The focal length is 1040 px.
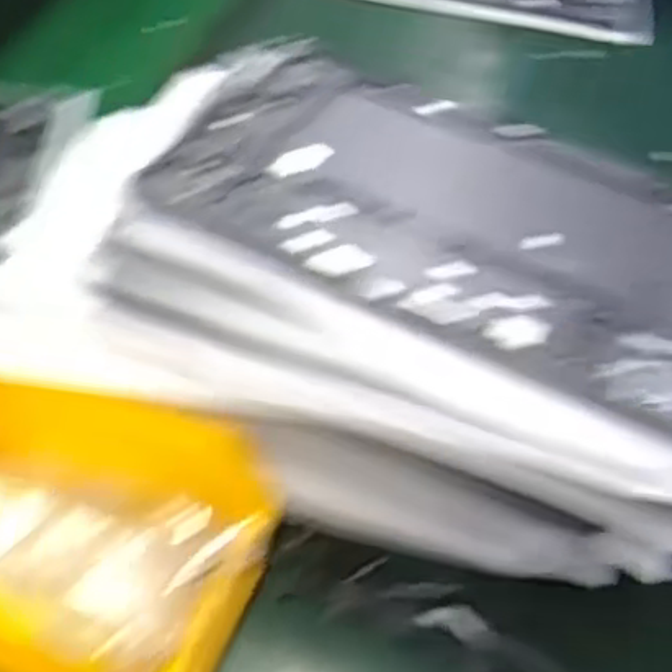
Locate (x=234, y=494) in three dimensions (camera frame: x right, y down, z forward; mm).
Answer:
(-41, 65, 431)

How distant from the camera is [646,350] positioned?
41.3cm

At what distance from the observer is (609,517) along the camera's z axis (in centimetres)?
39.4

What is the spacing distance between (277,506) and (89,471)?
7.8 cm

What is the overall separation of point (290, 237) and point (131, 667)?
7.07 inches

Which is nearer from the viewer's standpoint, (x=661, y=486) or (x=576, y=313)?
(x=661, y=486)

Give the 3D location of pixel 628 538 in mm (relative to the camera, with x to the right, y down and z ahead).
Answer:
(111, 77, 396)

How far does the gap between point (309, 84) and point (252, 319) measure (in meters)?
0.161

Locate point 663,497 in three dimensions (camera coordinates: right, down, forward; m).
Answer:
(0.117, 0.058, 0.372)

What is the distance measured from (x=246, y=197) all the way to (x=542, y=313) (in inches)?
5.46

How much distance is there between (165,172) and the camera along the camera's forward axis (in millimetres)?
451

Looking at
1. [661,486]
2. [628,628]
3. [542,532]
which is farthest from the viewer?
[628,628]

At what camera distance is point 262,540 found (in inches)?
16.84

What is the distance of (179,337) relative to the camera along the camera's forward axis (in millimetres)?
423

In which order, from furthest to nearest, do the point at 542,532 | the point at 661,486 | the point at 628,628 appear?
the point at 628,628, the point at 542,532, the point at 661,486

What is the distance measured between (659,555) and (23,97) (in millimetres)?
527

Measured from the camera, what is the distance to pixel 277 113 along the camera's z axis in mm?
503

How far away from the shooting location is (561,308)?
421 millimetres

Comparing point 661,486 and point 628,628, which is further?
point 628,628

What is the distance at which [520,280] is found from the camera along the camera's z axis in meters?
0.435

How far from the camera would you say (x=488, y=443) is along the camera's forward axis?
0.400m

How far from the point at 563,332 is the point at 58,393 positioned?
0.207 m
